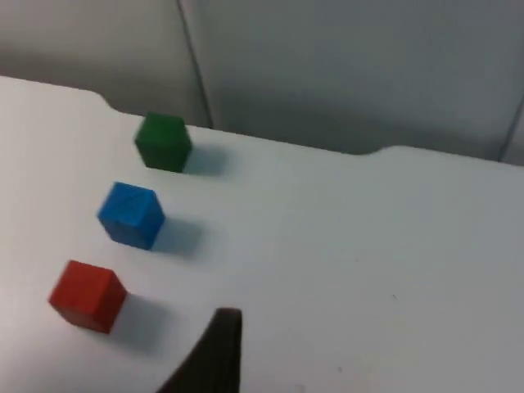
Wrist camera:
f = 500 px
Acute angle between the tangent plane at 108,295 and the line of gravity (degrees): 2°
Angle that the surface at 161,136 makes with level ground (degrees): 1°
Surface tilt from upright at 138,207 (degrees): 89°
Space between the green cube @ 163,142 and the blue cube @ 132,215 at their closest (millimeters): 61 mm
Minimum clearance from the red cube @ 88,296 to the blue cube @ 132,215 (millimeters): 51 mm
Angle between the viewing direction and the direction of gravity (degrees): 37°
